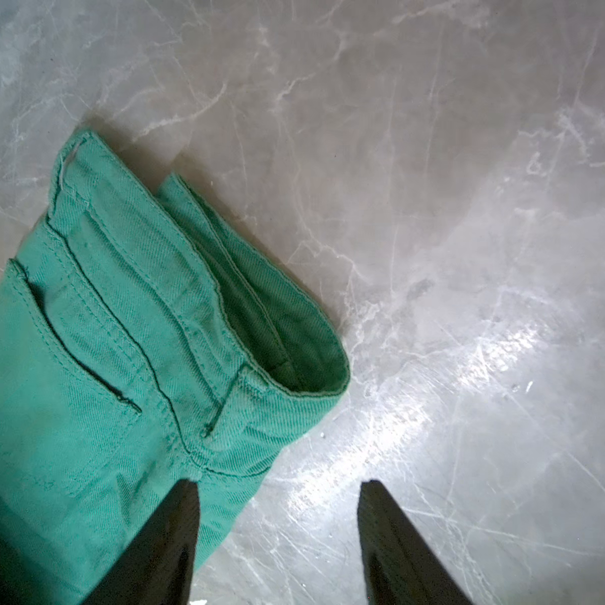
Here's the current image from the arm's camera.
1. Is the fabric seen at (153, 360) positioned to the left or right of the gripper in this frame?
Left
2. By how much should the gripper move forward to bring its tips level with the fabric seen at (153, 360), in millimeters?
91 mm
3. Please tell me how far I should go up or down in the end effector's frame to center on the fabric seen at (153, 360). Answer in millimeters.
Down 22 mm
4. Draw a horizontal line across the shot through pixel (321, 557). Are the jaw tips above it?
Yes
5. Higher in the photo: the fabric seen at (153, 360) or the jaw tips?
The fabric seen at (153, 360)
